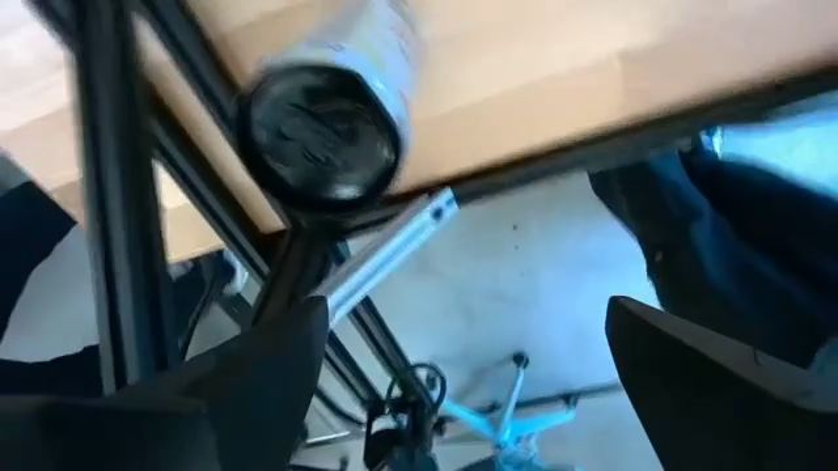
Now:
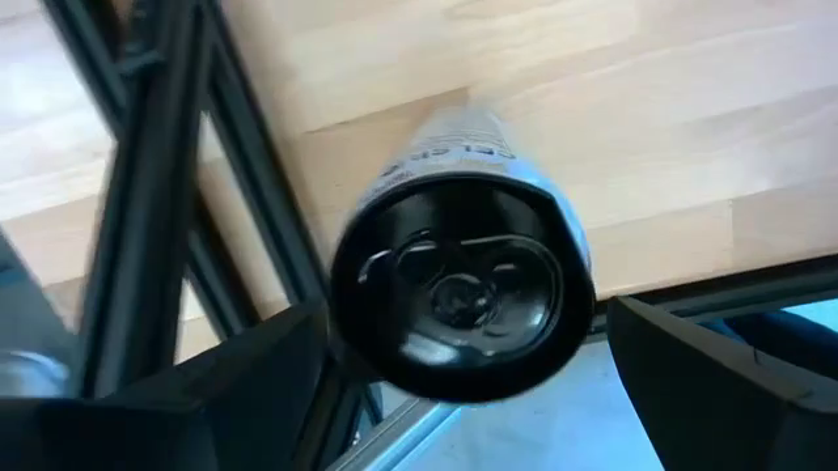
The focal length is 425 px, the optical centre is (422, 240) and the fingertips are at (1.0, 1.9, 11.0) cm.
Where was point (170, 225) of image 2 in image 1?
[133, 121]
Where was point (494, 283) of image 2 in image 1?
[340, 137]
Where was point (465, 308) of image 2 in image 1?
[327, 155]
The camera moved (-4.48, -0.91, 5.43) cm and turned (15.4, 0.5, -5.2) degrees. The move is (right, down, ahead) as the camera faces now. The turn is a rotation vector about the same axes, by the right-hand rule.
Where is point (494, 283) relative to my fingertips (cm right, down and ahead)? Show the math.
Match in image 1: (340, 137)
Lens distortion: small
Without the rotation = (340, 137) rotated by (-15.4, -0.5, 5.2) degrees = (343, 246)
Shift in x = 343 - 494 = -151 px
Pixels from centre = 343 - 422 = -79 px
Depth = (focal length · move right - pixels from centre · move ahead) / shift = (425 · (-4.48) - (-79) · 5.43) / (-151) = (-1904 - (-428.97)) / (-151) = -1475.03 / (-151) = 9.8 cm
Right of the camera = (x - centre x) · depth / focal length = (494 - 422) · 9.8 / 425 = 1.7 cm
Down from the camera = (y - centre y) · depth / focal length = (283 - 240) · 9.8 / 425 = 1.0 cm
From the fingertips = (right, down, depth) - fingertips = (1.7, 1.0, 9.8) - (1.0, 1.9, 11.0) = (0.7, -0.9, -1.2) cm
If I closed now, would that point be between the fingertips? maybe
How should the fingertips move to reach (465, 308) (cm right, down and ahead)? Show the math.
Match in image 1: (327, 155)
Lens distortion: small
Without the rotation = (327, 155) rotated by (-15.4, -0.5, 5.2) degrees = (328, 262)
Shift in x = 328 - 465 = -137 px
Pixels from centre = 328 - 422 = -94 px
Depth = (focal length · move right - pixels from centre · move ahead) / shift = (425 · (-4.48) - (-94) · 5.43) / (-137) = (-1904 - (-510.42)) / (-137) = -1393.58 / (-137) = 10.2 cm
Right of the camera = (x - centre x) · depth / focal length = (465 - 422) · 10.2 / 425 = 1.0 cm
Down from the camera = (y - centre y) · depth / focal length = (308 - 240) · 10.2 / 425 = 1.6 cm
From the fingertips = (right, down, depth) - fingertips = (1.0, 1.6, 10.2) - (1.0, 1.9, 11.0) = (0.0, -0.3, -0.8) cm
If I closed now, would that point be between the fingertips? yes
